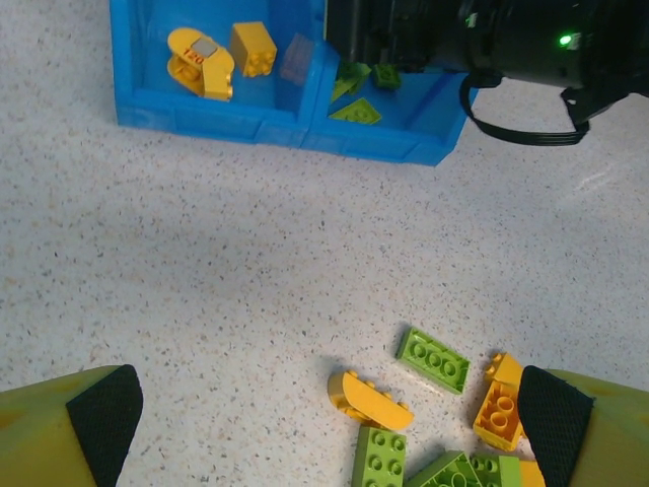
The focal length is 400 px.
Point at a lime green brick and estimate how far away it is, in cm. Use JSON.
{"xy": [499, 471], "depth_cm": 30.1}
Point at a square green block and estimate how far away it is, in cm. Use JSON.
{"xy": [440, 364], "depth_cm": 34.3}
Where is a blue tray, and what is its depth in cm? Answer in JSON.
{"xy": [147, 100], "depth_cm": 29.5}
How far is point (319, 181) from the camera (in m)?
0.391
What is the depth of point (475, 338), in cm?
38.0
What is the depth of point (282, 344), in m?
0.314
